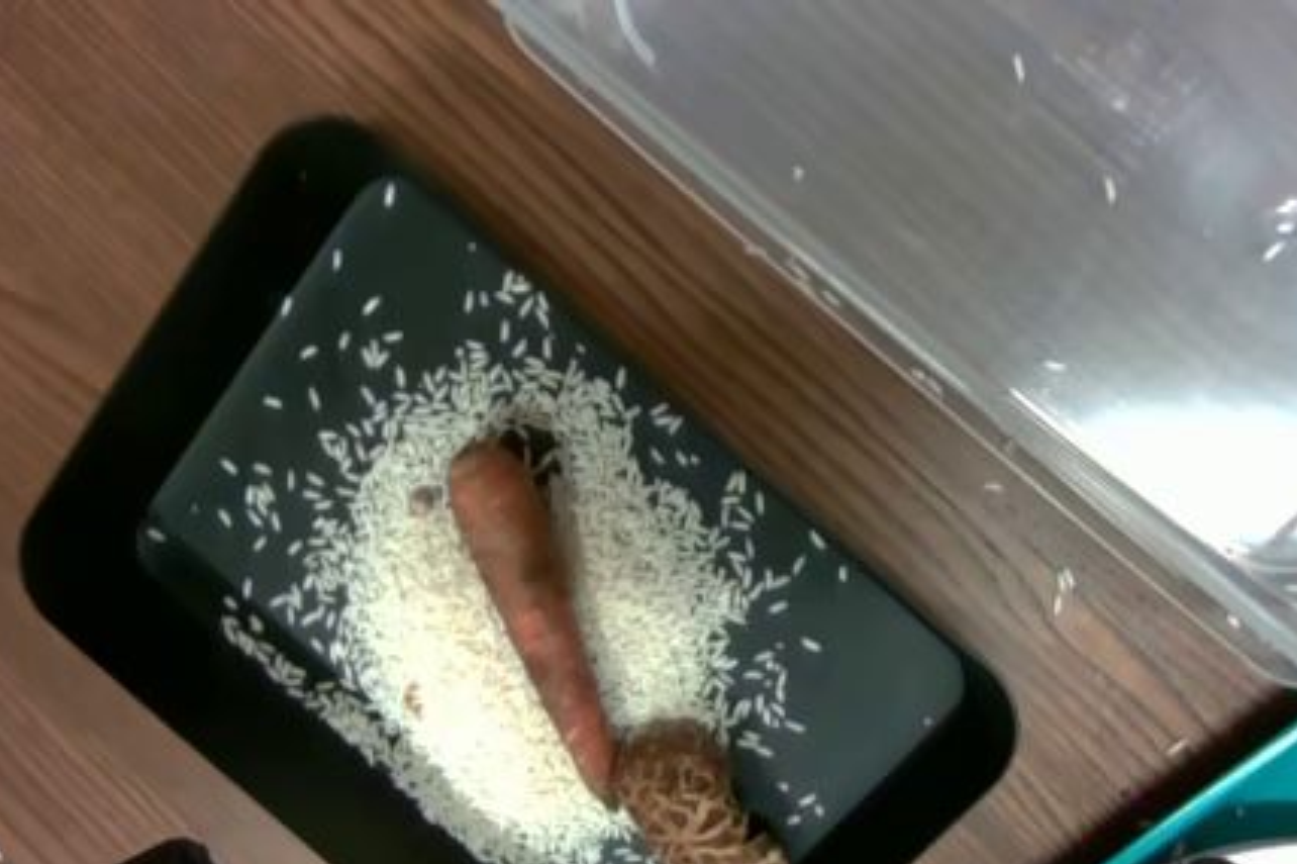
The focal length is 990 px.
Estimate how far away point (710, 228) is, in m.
0.297
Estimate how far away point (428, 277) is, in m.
0.309
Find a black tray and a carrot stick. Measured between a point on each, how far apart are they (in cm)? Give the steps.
Black tray: at (898, 701), depth ≈ 31.4 cm
Carrot stick: at (495, 495), depth ≈ 29.4 cm
Offset in the image plane ≈ 14.0 cm
Depth offset = 31.4 - 29.4 = 2.0 cm
Straight-line distance = √(offset in the image plane² + depth offset²) = √(14.0² + 2.0²) = 14.1 cm
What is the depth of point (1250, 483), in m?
0.284
